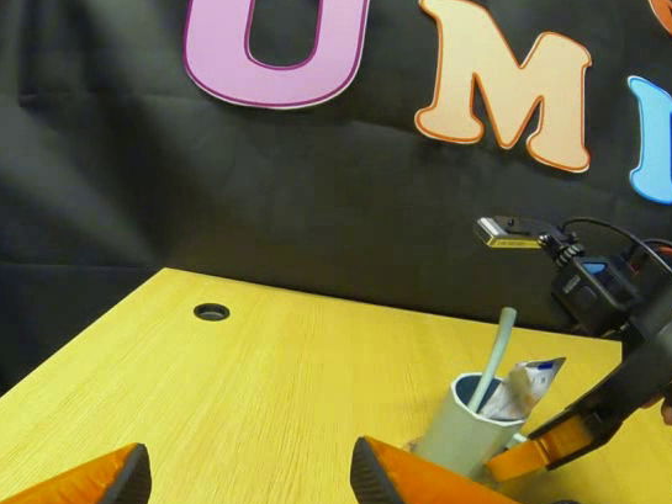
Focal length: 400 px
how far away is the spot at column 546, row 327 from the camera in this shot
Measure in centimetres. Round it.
Approx. 74 centimetres.
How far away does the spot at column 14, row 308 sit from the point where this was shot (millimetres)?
Approx. 633 millimetres.
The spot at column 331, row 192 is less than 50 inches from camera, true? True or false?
True.
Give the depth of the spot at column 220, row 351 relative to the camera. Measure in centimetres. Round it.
Approx. 47 centimetres.
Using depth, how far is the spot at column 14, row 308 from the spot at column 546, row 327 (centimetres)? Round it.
Approx. 115 centimetres.
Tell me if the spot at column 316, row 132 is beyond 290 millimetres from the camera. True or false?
True.
